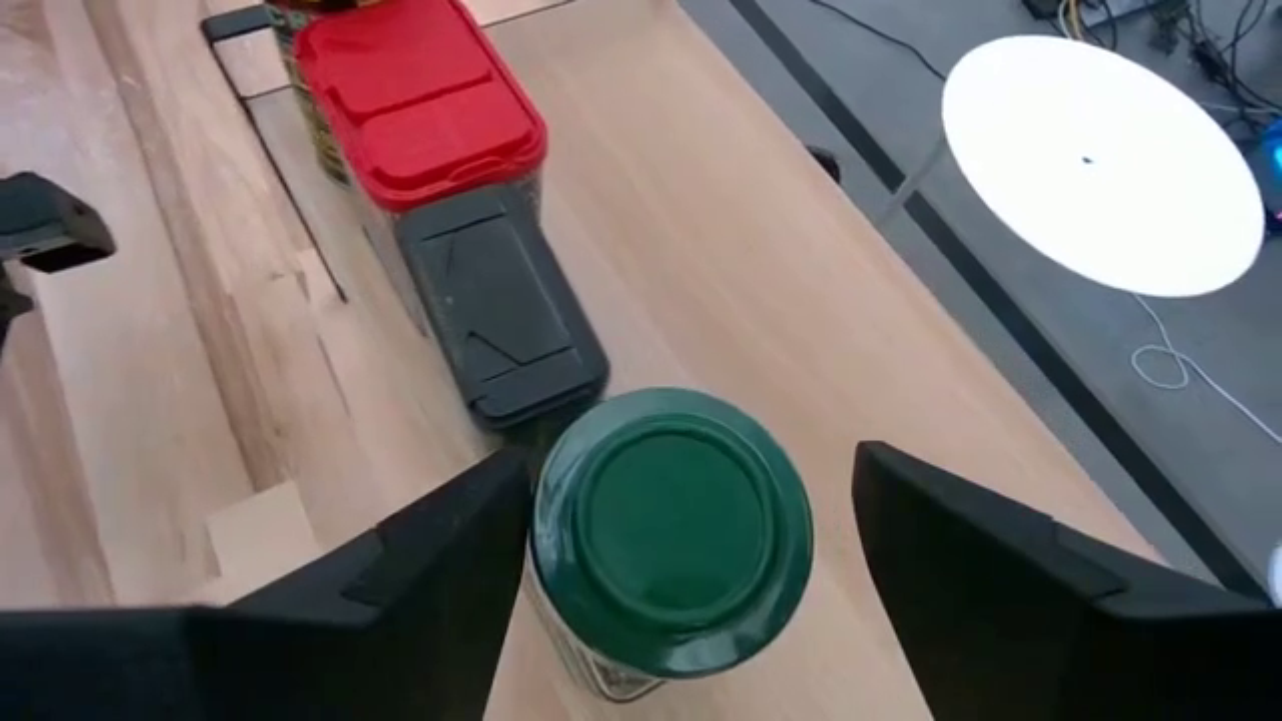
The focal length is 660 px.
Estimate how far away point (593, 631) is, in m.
0.10
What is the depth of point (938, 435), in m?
0.24
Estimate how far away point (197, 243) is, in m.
0.39
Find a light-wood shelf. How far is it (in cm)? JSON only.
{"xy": [800, 261], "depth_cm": 26.2}
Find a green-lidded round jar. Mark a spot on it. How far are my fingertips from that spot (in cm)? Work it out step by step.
Where the fingertips would meet: at (699, 472), depth: about 10.9 cm
Green-lidded round jar: at (672, 525), depth: about 10.0 cm
Ahead = object depth - fingertip depth = 10.0 - 10.9 = -0.9 cm
Right of the fingertips: about -0.5 cm
Down from the fingertips: about 0.7 cm
Total distance = sqrt(ahead^2 + right^2 + down^2) = sqrt((-0.9)^2 + (-0.5)^2 + 0.7^2) = 1.2 cm
